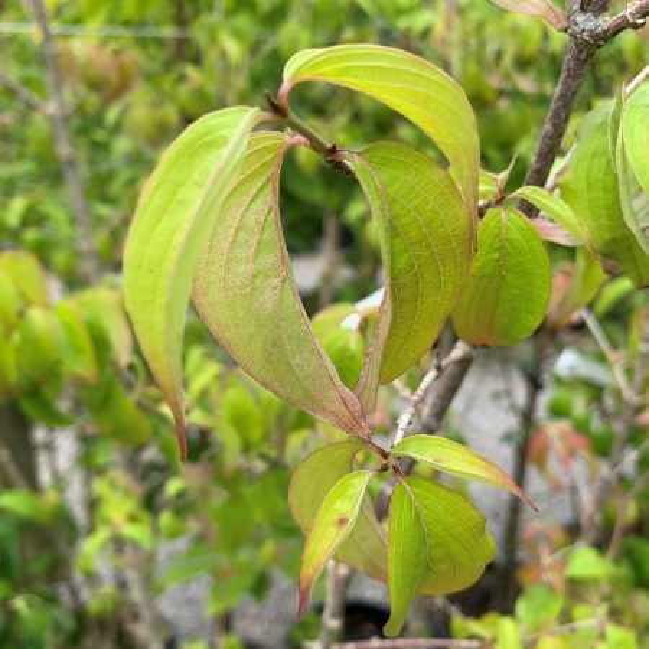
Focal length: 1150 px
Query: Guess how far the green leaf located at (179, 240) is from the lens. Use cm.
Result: The green leaf located at (179, 240) sits about 23 centimeters away.
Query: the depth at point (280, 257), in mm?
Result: Depth: 284 millimeters.
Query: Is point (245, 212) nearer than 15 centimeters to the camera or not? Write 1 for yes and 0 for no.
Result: 0
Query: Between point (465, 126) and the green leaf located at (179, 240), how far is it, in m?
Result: My estimate is 0.08 meters.
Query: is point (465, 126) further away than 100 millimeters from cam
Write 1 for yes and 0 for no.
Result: 1
